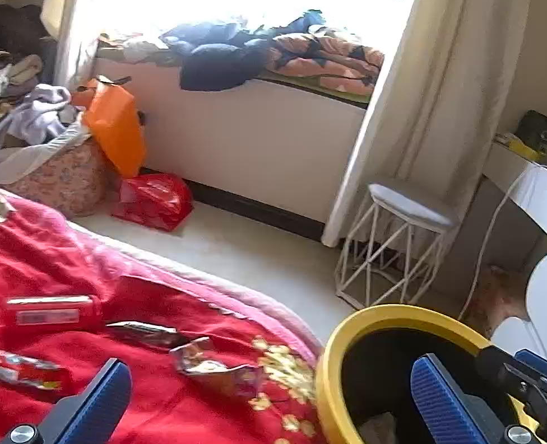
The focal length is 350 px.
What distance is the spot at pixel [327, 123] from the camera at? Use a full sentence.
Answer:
The depth of the spot at pixel [327, 123] is 1.41 m.
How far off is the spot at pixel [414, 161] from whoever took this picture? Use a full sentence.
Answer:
The z-distance from the camera to the spot at pixel [414, 161] is 1.29 m.
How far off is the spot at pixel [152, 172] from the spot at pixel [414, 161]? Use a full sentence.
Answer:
From the spot at pixel [414, 161] to the spot at pixel [152, 172] it is 1.24 m.
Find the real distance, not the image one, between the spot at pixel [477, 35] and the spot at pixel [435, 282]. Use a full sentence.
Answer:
A string stretched from the spot at pixel [477, 35] to the spot at pixel [435, 282] would measure 1.10 m.
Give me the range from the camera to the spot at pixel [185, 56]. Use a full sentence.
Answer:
The distance from the camera to the spot at pixel [185, 56] is 1.42 m.
